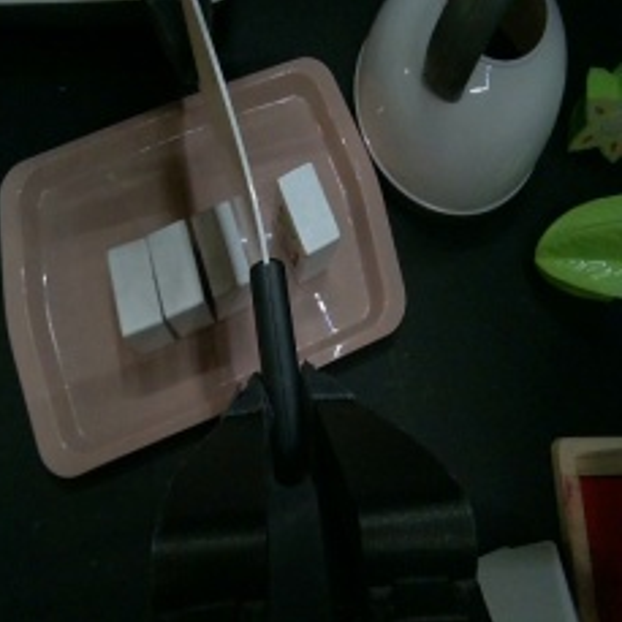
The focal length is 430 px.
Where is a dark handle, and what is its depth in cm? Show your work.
Position in the image: (460, 52)
Endpoints: (436, 28), (482, 51)
Size in pixels = √((482 − 436)² + (51 − 28)²) = 51 px
Physical size ≈ 2.4 cm
Depth = focal length × physical size / size in pixels = 430 × 2.4 / 51 = 20.2 cm
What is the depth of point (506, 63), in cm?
23.0
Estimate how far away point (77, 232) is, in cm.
27.3
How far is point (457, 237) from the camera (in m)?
0.285
